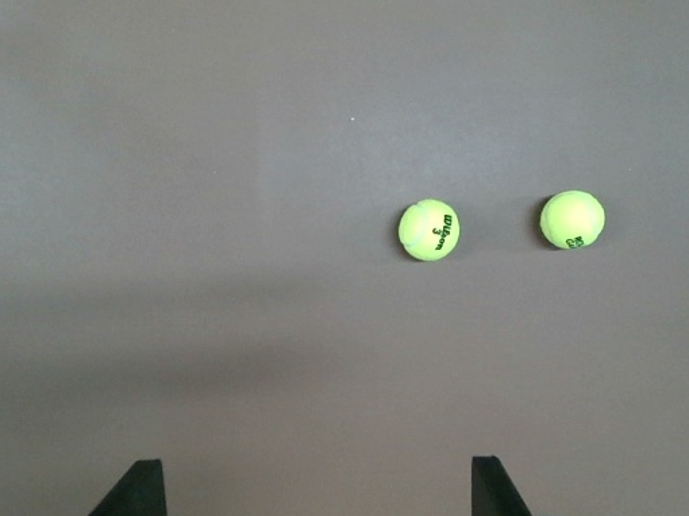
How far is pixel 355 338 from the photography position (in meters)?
0.635

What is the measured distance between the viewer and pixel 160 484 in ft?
0.482

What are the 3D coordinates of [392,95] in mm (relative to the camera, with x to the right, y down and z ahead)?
(56, -188, 611)

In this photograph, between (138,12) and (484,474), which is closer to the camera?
(484,474)

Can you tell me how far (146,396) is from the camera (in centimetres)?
63.4

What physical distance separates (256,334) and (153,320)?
12.3cm

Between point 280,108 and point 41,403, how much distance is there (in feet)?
1.503

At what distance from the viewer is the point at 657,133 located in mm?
618

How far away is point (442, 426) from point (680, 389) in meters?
0.308

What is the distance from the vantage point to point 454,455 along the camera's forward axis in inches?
25.62

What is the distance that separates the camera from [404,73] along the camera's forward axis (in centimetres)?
60.8

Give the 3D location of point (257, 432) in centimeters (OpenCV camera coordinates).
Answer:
(-10.8, 21.7, 64.2)

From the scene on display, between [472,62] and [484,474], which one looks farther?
[472,62]

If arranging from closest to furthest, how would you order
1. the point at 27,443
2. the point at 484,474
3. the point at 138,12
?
1. the point at 484,474
2. the point at 138,12
3. the point at 27,443

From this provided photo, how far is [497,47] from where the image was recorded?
60.7 cm

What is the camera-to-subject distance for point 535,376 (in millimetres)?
643

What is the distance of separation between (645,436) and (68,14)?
0.860 m

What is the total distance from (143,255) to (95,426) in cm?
22.1

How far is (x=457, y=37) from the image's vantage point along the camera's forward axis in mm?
604

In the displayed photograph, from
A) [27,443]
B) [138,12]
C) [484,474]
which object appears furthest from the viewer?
[27,443]

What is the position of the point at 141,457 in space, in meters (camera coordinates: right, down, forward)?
(-0.253, 0.248, 0.642)

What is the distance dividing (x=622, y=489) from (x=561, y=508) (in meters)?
0.083
